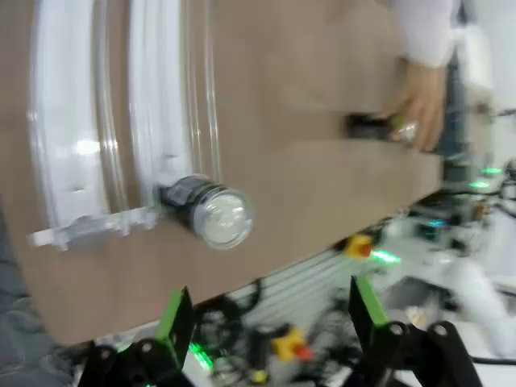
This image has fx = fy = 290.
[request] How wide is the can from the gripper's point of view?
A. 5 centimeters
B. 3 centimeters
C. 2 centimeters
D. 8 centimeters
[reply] A.
